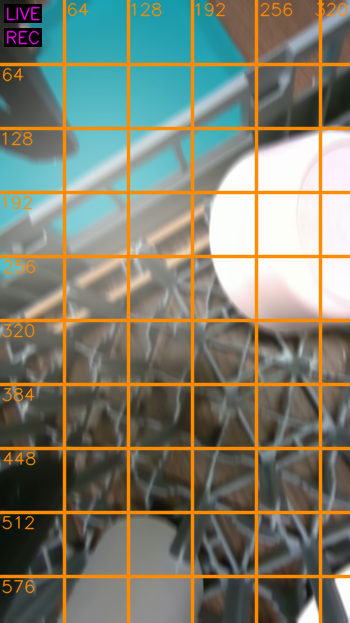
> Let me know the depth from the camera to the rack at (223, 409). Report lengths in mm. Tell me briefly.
Its depth is about 218 mm.
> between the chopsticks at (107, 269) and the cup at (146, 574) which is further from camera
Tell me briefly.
The chopsticks, I'd say.
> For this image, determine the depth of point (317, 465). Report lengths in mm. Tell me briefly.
Maybe 217 mm.
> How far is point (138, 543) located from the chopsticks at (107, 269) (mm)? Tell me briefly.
It comes to 196 mm.
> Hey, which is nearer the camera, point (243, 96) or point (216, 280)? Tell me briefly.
That would be point (243, 96).
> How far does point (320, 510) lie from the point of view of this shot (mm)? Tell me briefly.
Point (320, 510) sits about 201 mm away.
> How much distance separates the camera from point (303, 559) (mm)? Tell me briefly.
The camera is 194 mm from point (303, 559).
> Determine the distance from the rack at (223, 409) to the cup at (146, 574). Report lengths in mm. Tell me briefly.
Just about 101 mm.
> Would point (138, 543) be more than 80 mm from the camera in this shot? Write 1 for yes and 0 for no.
1
